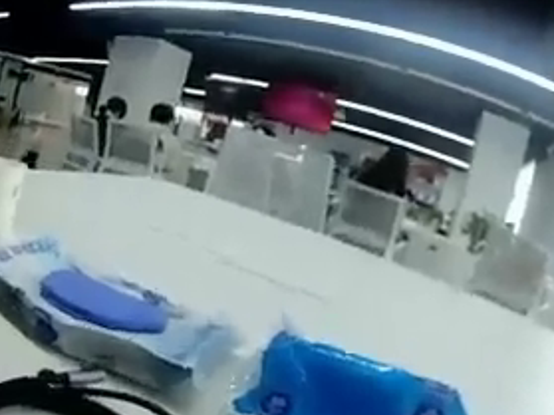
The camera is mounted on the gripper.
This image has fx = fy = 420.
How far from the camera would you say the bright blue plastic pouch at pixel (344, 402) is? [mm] Approximately 214 mm.
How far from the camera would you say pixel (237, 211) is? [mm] Approximately 1098 mm.
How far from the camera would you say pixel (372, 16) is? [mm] Approximately 3897 mm.
